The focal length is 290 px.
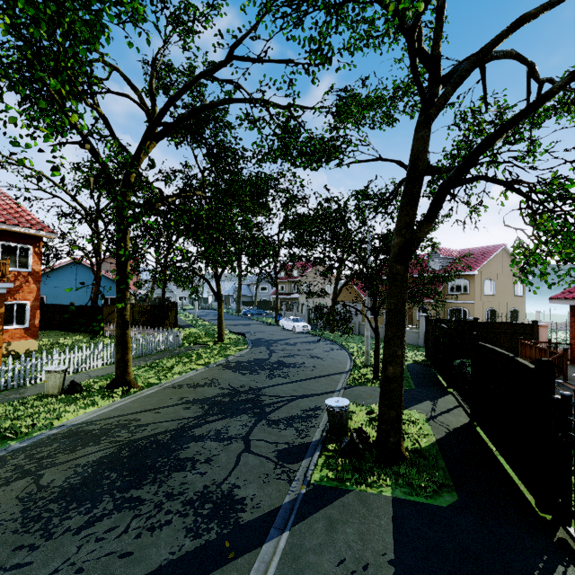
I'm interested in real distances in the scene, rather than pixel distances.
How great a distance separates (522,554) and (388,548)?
6.29 ft

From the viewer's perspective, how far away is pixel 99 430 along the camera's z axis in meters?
7.81

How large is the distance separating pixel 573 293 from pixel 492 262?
67.0 ft

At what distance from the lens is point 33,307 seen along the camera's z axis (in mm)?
15812

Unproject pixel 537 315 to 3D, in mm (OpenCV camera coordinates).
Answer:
(32392, 3664, 37219)

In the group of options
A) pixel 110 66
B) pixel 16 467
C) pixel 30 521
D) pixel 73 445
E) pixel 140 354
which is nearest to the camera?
pixel 30 521

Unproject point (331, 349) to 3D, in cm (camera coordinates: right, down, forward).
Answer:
(314, 443, 2070)

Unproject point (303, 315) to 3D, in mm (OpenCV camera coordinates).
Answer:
(2087, 3756, 38156)

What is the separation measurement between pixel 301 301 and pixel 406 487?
42.9 meters

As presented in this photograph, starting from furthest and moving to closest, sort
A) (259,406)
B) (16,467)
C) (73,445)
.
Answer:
(259,406)
(73,445)
(16,467)

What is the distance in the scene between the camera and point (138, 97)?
11180 millimetres

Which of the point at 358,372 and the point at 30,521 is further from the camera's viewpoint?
the point at 358,372

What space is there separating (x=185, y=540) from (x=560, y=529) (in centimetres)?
599

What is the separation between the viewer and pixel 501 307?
30.9 m

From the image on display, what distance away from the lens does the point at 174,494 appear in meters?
5.42

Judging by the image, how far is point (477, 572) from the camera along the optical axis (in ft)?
12.8

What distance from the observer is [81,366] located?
42.4ft

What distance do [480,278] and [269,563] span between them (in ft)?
106

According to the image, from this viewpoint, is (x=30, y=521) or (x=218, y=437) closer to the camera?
(x=30, y=521)

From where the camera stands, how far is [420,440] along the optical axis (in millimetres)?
7508

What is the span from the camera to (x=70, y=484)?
5.62 metres

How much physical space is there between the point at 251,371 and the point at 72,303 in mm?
17559

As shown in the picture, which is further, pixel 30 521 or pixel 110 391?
pixel 110 391
